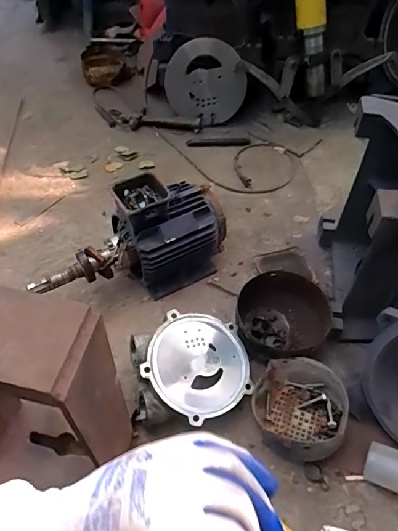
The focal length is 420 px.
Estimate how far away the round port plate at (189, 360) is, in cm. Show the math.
Endpoints: (166, 312), (241, 399)
Actual size ≈ 21.7 cm
Apparent size = sqrt((241 - 166)^2 + (399 - 312)^2) = 115 px
Depth = focal length * actual size / apparent size = 420 * 21.7 / 115 = 79.3 cm
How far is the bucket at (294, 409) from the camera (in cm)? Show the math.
Endpoints: (300, 356), (300, 461)
Actual size ≈ 19.7 cm
Apparent size = 461 - 356 = 105 px
Depth = focal length * actual size / apparent size = 420 * 19.7 / 105 = 78.8 cm
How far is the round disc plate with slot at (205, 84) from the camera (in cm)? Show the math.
Endpoints: (205, 37), (205, 126)
Actual size ≈ 29.2 cm
Apparent size = 126 - 37 = 89 px
Depth = focal length * actual size / apparent size = 420 * 29.2 / 89 = 137.8 cm
